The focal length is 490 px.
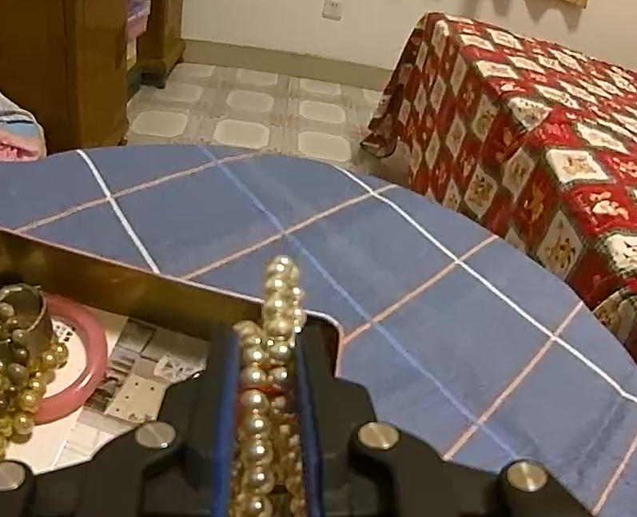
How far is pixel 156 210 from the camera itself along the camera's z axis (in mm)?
327

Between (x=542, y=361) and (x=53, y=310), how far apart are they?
0.975ft

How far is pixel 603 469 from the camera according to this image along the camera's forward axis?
23.0cm

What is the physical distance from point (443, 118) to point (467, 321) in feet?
2.778

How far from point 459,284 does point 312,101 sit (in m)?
1.833

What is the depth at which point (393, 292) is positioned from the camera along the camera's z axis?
0.318m

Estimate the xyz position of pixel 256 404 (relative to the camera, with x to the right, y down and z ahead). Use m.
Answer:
(-0.014, 0.034, 0.109)

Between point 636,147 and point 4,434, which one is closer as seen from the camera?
point 4,434

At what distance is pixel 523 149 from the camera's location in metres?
0.686

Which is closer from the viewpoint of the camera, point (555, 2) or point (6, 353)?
point (6, 353)

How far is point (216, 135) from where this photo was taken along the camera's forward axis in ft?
5.429

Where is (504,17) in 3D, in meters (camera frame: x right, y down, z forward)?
(0.919, -1.109, 2.009)

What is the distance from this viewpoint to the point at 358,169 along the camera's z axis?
1657mm

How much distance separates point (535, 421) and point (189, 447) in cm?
24.4

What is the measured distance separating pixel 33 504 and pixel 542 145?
2.295ft

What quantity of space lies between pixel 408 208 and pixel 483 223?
0.482m

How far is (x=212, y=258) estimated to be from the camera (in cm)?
30.9

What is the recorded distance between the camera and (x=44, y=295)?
24.6cm

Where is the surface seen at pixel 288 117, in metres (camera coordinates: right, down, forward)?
(-0.114, -0.552, 1.860)

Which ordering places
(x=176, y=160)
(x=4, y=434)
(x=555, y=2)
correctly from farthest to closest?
(x=555, y=2) → (x=176, y=160) → (x=4, y=434)

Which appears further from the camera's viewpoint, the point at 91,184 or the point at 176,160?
the point at 176,160

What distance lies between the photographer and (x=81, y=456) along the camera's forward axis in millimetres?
194

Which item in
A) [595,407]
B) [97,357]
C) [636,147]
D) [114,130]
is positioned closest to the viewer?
[97,357]
